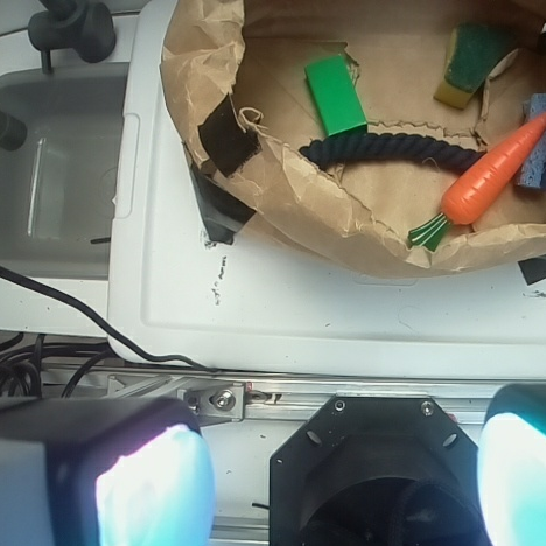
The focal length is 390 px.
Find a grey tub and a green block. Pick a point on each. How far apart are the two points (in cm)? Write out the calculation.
Grey tub: at (44, 188), depth ≈ 37.1 cm
Green block: at (335, 96), depth ≈ 27.2 cm
Offset in the image plane ≈ 29.5 cm
Depth offset = 37.1 − 27.2 = 9.9 cm
Distance = √(offset in the image plane² + depth offset²) = √(29.5² + 9.9²) = 31.1 cm
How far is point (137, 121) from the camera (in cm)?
29.2
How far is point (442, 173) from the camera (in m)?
0.288
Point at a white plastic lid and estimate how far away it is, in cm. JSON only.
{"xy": [383, 314], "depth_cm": 28.2}
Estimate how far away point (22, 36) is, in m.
0.315
